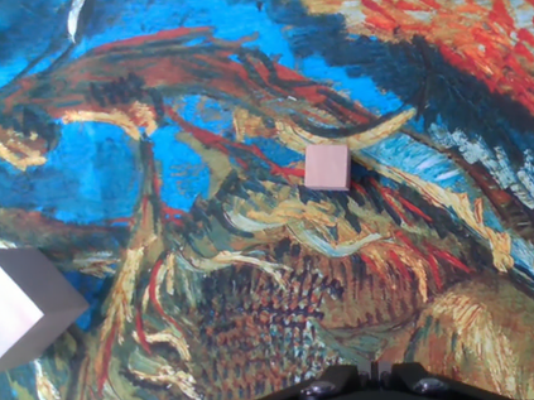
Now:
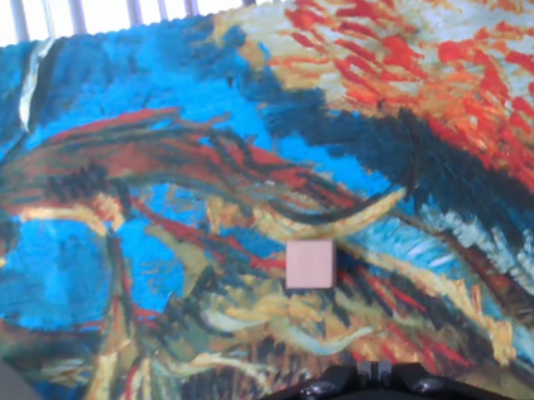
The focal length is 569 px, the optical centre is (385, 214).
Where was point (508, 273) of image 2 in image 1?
[508, 188]
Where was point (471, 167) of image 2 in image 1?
[478, 90]
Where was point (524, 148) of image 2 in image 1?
[527, 75]
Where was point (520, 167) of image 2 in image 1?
[523, 92]
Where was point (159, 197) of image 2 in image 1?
[190, 107]
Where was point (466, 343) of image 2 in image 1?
[468, 251]
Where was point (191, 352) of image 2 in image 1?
[213, 249]
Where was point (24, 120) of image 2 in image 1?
[71, 32]
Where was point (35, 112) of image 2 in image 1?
[82, 26]
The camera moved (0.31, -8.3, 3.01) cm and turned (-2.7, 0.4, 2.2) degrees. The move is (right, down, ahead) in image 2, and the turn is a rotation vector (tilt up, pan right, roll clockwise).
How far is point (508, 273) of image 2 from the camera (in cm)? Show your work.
In image 1: (508, 188)
Lens distortion: small
With the camera's turn undone = (508, 188) rotated by (2.7, -0.4, -2.2) degrees = (503, 156)
Disparity in y = 156 - 273 = -117 px
Pixels from centre = 156 - 214 = -58 px
Depth = (focal length * move down - pixels from centre * move ahead) / disparity = (569 * (-8.3) - (-58) * 3.01) / (-117) = (-4722.7 - (-174.58)) / (-117) = -4548.12 / (-117) = 38.9 cm
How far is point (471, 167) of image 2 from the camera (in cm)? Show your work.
In image 1: (478, 90)
Lens distortion: small
With the camera's turn undone = (478, 90) rotated by (2.7, -0.4, -2.2) degrees = (470, 58)
Disparity in y = 58 - 167 = -109 px
Pixels from centre = 58 - 214 = -156 px
Depth = (focal length * move down - pixels from centre * move ahead) / disparity = (569 * (-8.3) - (-156) * 3.01) / (-109) = (-4722.7 - (-469.56)) / (-109) = -4253.14 / (-109) = 39.0 cm
